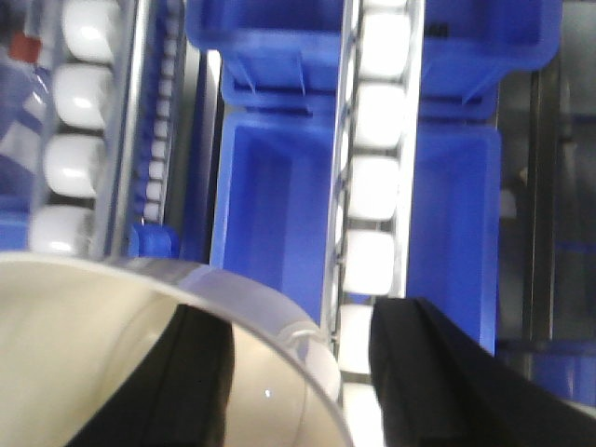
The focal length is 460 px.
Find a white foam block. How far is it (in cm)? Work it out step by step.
Position in the image: (371, 249)
Opposite edges: (367, 293), (372, 231)
Size in the image = sqrt((372 - 367)**2 + (293 - 231)**2) = 62 px
Physical size ~ 3.0 cm
Distance from the camera = focal length * physical size / size in the image = 460 * 3.0 / 62 = 22.3 cm
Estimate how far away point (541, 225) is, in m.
0.75
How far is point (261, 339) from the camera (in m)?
0.10
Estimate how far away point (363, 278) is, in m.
0.22
